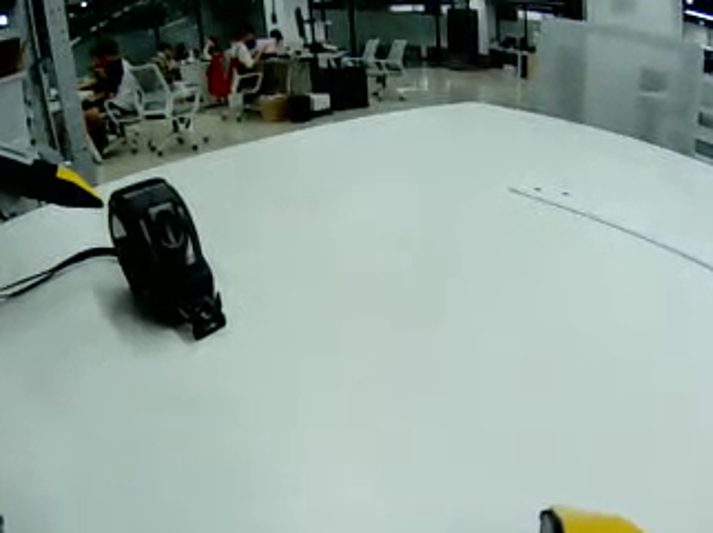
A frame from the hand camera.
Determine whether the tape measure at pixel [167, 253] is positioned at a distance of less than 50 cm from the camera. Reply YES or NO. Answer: YES
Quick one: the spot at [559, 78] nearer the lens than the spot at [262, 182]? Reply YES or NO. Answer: NO
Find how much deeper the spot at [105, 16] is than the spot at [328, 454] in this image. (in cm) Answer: approximately 476.6 cm
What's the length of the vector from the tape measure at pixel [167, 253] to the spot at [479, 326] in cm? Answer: approximately 20.2 cm
